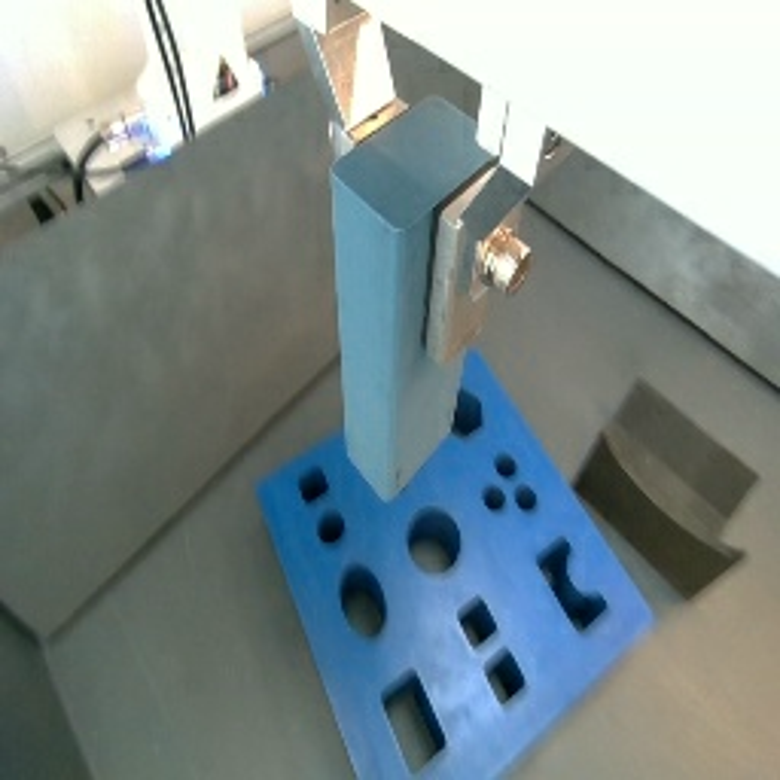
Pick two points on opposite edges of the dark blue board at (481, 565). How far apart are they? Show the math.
Actual size ≈ 22.4 cm
Edge pixels: (318, 664), (579, 507)
Size in pixels = sqrt((579 - 318)^2 + (664 - 507)^2) = 305 px
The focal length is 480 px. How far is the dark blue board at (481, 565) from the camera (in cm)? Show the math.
Distance from the camera = focal length * actual size / size in pixels = 480 * 22.4 / 305 = 35.3 cm
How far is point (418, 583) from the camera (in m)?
0.36
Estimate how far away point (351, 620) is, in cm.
38.8
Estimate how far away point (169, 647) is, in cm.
38.4
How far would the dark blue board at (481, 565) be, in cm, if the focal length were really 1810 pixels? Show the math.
Distance from the camera = focal length * actual size / size in pixels = 1810 * 22.4 / 305 = 132.9 cm
